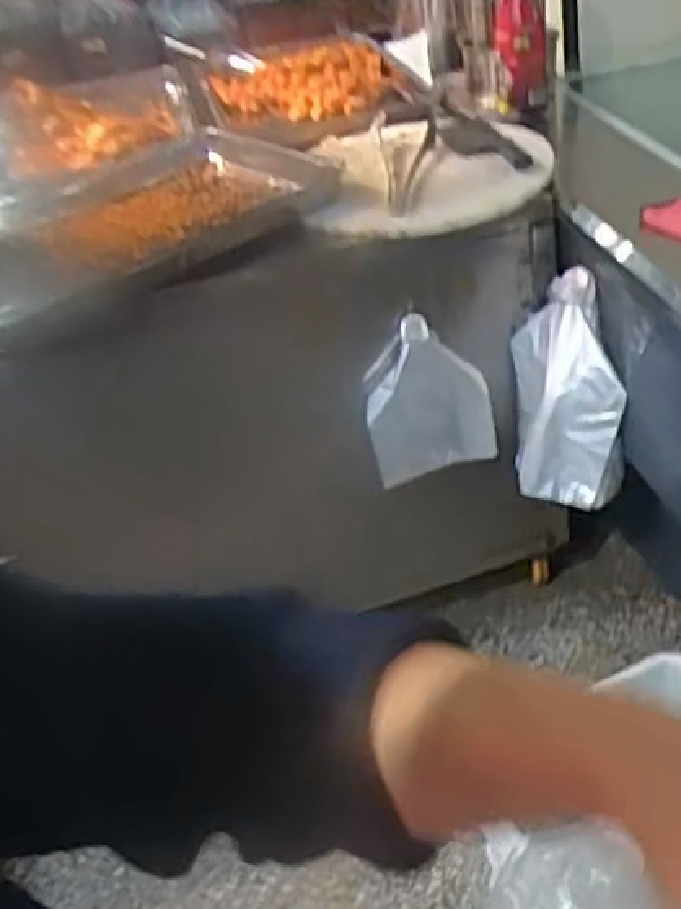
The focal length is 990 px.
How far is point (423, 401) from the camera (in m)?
1.544
